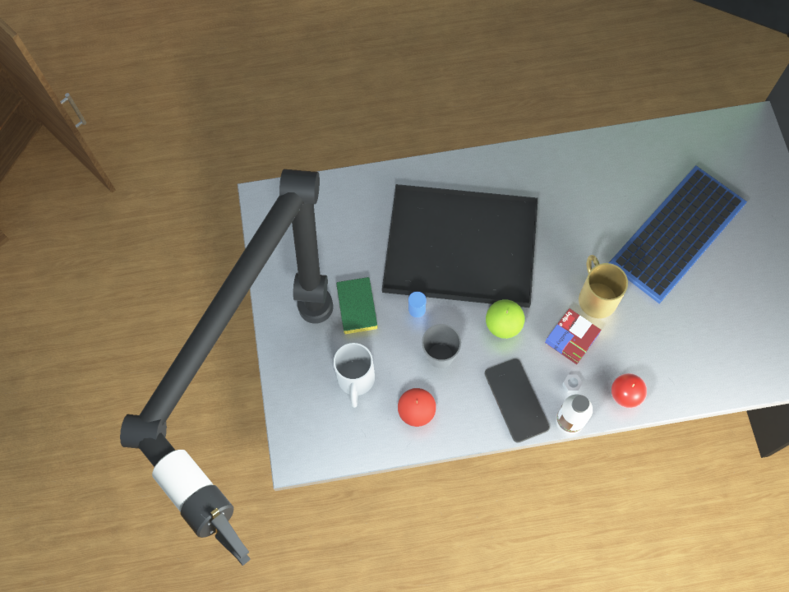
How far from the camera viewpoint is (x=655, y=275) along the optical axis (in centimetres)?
188.0

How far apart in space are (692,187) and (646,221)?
0.129m

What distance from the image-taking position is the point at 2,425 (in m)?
2.468

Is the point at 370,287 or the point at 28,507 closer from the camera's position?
the point at 370,287

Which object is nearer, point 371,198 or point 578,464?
point 371,198

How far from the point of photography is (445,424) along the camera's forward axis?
1.793 m

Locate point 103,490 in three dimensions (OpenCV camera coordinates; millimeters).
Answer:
(-748, 501, 2401)

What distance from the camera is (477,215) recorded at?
6.403ft

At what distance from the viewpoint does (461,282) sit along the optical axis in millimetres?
1897

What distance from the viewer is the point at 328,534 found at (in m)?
2.349

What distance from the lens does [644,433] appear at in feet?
7.967

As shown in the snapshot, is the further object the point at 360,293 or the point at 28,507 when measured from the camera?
the point at 28,507

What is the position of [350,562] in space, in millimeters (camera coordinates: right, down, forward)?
(-110, 665, 2324)

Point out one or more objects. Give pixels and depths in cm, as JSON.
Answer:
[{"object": "tray", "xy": [461, 245], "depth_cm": 192.7}, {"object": "cylinder", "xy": [417, 304], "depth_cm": 182.6}]

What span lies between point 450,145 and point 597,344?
1.081 m

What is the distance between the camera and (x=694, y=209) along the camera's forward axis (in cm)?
193.2

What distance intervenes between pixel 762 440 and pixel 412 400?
1.116 meters

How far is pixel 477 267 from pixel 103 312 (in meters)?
1.187
